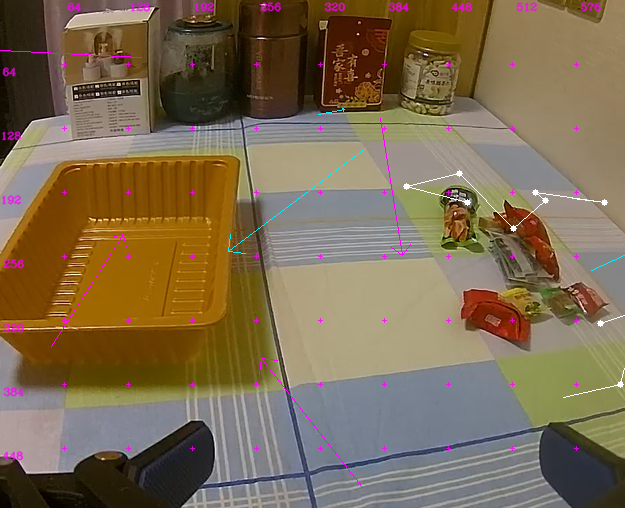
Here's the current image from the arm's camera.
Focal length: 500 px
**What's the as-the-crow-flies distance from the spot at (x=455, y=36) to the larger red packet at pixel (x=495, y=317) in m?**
Approximately 0.66 metres.

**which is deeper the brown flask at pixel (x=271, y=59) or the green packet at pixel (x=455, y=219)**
The brown flask, it's more distant.

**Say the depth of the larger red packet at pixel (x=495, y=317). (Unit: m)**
0.41 metres from the camera.

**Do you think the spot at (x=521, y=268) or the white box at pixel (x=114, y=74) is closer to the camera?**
Pretty sure it's the spot at (x=521, y=268).

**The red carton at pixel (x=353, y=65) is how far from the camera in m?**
Somewhere near 0.78 metres.

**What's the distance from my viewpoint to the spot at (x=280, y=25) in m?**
About 0.72 metres from the camera.

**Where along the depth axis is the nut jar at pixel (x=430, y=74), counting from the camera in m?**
The nut jar at pixel (x=430, y=74) sits about 0.80 metres away.

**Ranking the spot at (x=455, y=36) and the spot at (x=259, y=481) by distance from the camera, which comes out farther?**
The spot at (x=455, y=36), I'd say.

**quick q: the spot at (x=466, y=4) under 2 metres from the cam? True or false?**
True

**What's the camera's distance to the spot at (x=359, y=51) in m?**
The camera is 0.76 metres from the spot at (x=359, y=51).

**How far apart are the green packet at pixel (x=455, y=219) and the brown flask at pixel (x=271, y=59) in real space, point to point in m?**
The distance is about 0.40 metres.

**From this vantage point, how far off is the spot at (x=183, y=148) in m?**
About 0.70 metres from the camera.

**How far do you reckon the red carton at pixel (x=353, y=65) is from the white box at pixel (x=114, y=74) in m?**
Roughly 0.37 metres.

